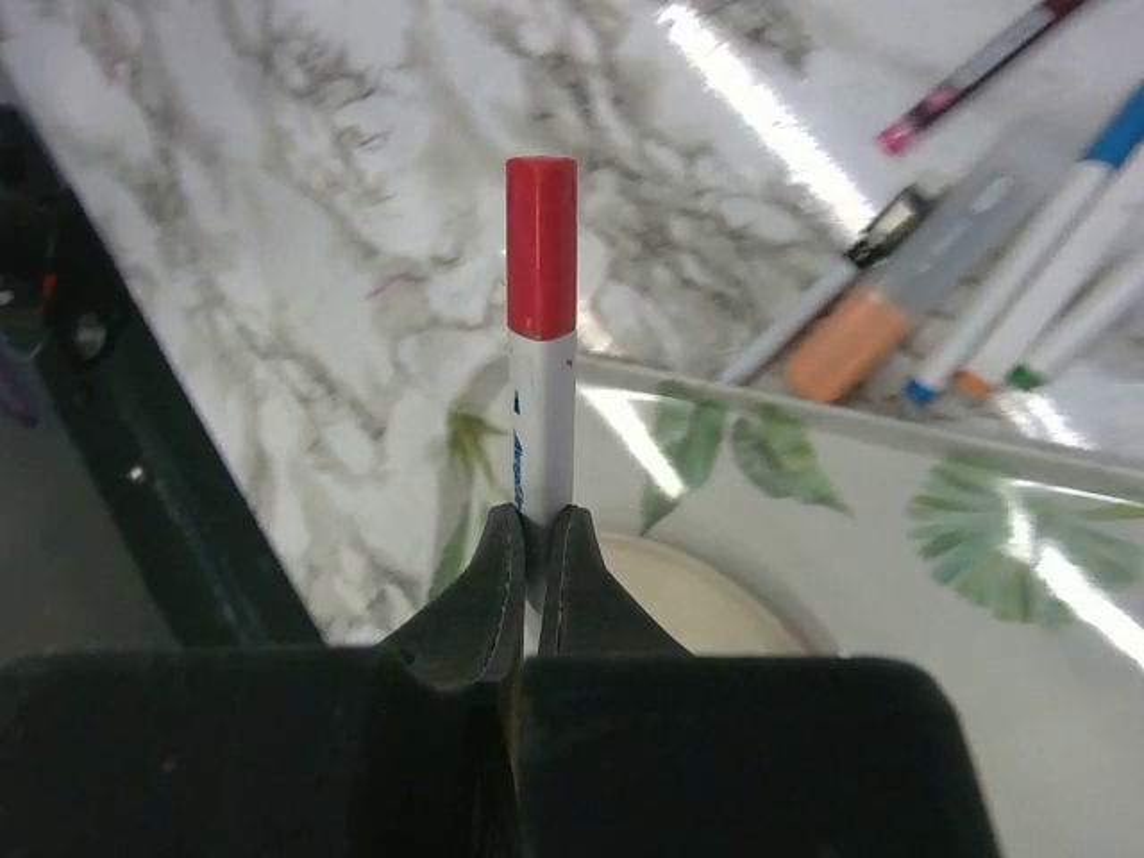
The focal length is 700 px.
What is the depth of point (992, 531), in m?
0.25
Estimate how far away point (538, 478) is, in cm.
13.5
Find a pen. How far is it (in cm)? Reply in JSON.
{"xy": [1110, 151], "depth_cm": 22.2}
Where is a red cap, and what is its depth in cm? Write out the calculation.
Position in the image: (538, 183)
Edges: (541, 158), (541, 338)
Span in pixels = 338 - 158 = 180 px
True span ≈ 3.0 cm
Depth = focal length * true span / span in pixels = 700 * 3.0 / 180 = 11.7 cm
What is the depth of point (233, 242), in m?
0.42
